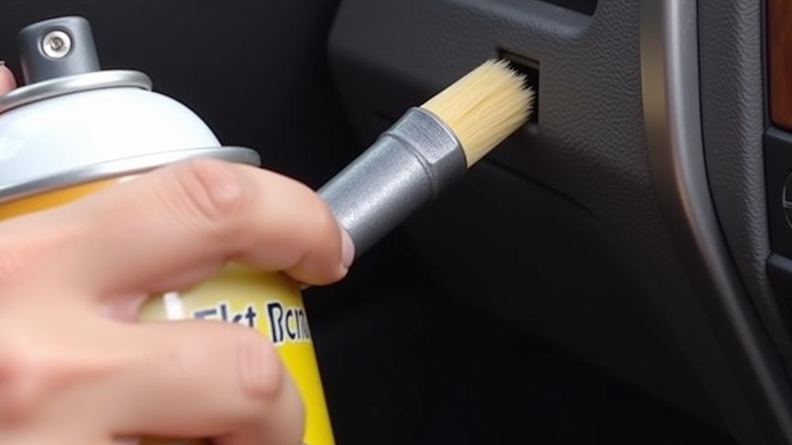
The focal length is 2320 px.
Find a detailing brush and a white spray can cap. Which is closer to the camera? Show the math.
Detailing brush: at (428, 151), depth ≈ 59.9 cm
White spray can cap: at (73, 125), depth ≈ 47.4 cm
Depths: 47.4 < 59.9
Closer to the camera: white spray can cap
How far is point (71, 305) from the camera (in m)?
0.443
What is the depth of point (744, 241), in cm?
60.5
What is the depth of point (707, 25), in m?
0.592
